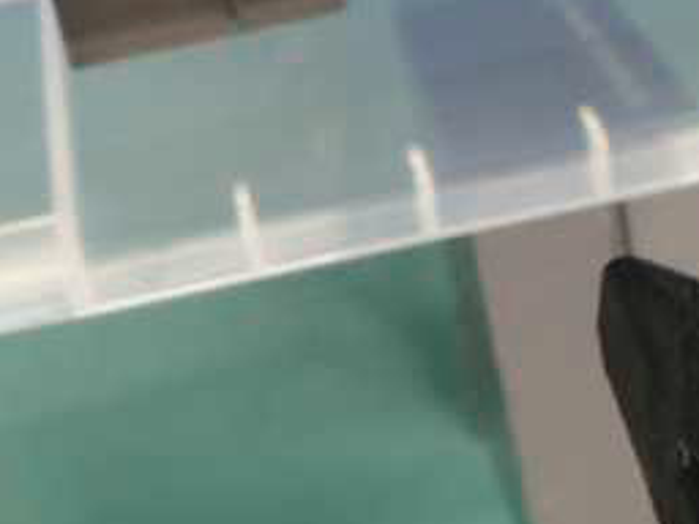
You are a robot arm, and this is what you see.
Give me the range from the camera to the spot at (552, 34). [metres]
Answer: Approx. 0.331 m.
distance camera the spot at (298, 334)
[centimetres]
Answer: Approx. 48.7 cm.
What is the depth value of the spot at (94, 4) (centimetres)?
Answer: Approx. 31.4 cm.
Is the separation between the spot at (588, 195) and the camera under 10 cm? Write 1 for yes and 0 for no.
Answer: 0
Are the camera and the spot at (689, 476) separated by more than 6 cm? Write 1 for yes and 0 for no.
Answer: 1
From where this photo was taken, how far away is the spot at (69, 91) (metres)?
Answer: Approx. 0.337 m.
